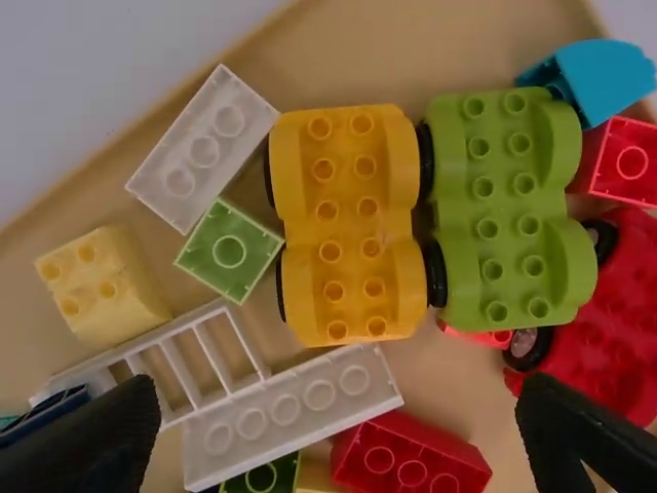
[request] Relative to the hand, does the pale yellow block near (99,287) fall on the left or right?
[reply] Left
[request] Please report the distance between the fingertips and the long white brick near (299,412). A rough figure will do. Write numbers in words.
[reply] Nine centimetres
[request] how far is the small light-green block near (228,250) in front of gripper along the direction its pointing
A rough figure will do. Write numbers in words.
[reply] Eight centimetres
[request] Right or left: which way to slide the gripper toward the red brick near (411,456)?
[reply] Right
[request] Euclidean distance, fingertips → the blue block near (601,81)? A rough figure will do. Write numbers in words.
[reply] Fifteen centimetres
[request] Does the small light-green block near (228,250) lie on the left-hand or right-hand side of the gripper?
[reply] Left
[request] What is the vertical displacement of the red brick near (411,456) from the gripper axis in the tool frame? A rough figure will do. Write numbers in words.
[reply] Nine centimetres down
